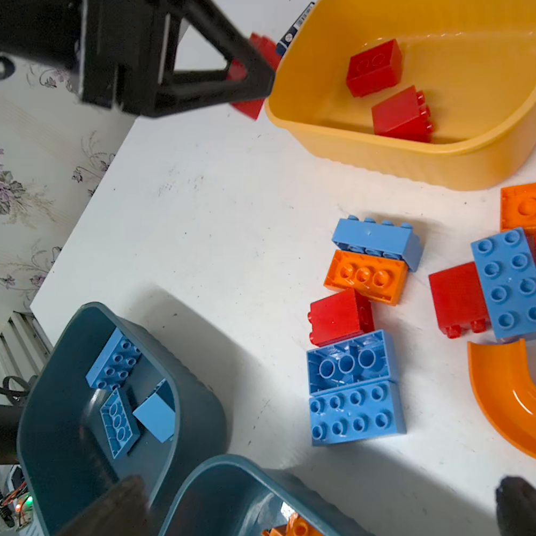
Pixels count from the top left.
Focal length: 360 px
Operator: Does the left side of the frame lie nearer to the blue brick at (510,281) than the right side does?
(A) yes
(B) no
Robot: B
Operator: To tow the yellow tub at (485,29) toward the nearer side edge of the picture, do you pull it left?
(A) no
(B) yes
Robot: A
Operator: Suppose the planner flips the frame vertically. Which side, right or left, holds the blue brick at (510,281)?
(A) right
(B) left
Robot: A
